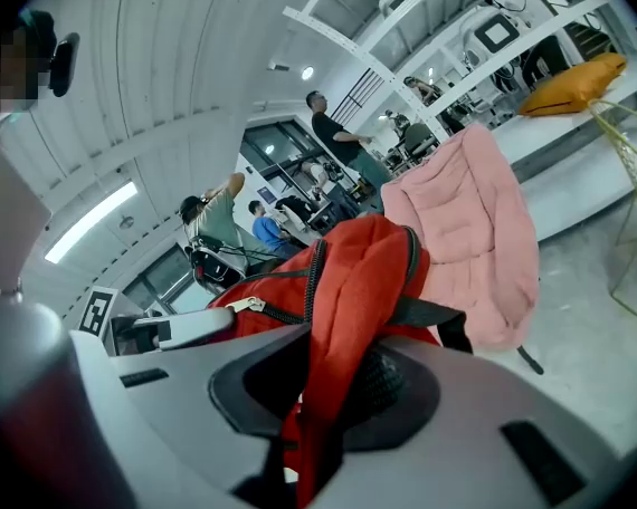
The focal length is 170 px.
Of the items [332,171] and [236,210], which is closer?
[332,171]

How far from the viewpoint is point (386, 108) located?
422.9cm

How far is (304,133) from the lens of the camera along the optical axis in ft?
17.940

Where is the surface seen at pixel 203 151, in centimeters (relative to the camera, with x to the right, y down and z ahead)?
(-166.2, -145.5, 191.1)

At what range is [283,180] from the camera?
451.2cm

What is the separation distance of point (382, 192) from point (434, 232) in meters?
0.369

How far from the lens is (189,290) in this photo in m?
2.723

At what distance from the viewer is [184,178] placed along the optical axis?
2.075 meters

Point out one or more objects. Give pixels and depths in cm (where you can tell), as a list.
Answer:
- pink seat (473,226): 54.7 cm
- backpack (355,277): 9.2 cm
- red fabric (316,393)

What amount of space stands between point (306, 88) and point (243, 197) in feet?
15.929

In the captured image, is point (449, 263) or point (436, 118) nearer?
point (436, 118)

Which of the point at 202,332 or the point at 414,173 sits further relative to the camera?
the point at 414,173

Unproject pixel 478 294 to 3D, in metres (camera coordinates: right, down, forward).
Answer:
(0.579, 0.153, 0.461)

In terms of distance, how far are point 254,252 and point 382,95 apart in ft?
21.361

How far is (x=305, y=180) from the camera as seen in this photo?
15.721 feet

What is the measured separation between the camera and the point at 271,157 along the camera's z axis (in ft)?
14.944

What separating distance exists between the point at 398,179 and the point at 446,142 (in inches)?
13.06

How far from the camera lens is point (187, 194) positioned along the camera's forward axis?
243.4 centimetres
